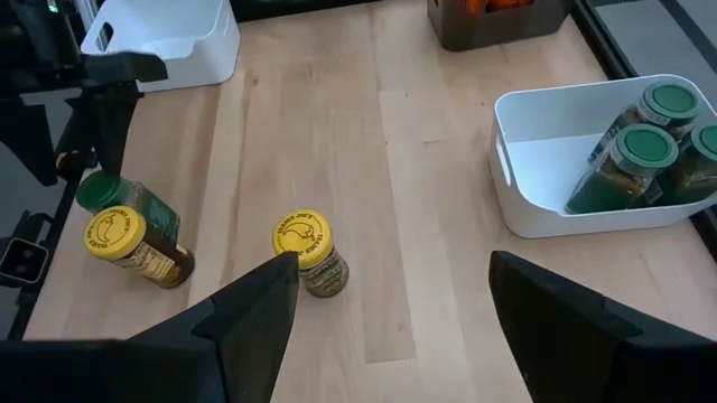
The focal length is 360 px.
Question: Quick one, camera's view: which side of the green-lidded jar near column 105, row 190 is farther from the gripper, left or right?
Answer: left

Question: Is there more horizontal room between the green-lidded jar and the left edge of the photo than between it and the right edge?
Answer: no

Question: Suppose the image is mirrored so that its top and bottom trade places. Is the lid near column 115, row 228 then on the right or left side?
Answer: left

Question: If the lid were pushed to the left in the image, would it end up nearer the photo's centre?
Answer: no

